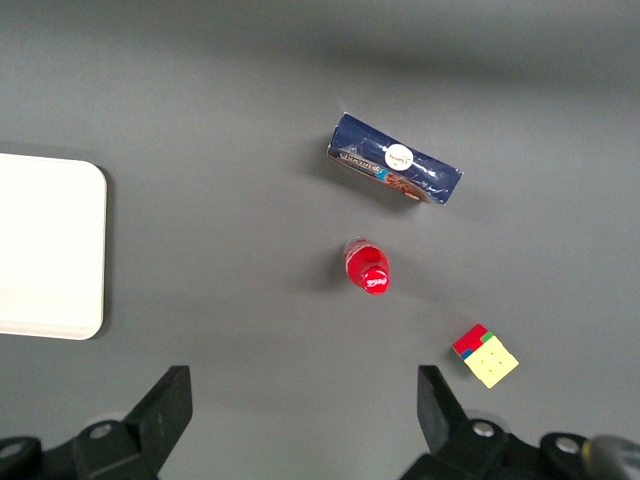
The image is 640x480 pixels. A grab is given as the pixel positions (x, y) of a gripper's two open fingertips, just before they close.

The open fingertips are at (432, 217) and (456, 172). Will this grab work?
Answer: No

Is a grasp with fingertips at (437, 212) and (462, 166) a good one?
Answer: No

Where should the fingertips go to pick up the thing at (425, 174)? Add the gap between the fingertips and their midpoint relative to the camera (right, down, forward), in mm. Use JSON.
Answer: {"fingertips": [[382, 180], [403, 139]], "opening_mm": 55, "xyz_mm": [82, -97, 465]}

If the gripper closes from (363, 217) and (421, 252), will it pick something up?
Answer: No

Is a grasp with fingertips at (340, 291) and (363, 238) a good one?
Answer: No

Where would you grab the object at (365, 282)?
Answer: [[348, 294], [389, 250]]

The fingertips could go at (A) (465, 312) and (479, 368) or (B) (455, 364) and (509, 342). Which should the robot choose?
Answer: B

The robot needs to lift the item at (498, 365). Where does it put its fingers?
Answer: [[462, 370], [502, 337]]

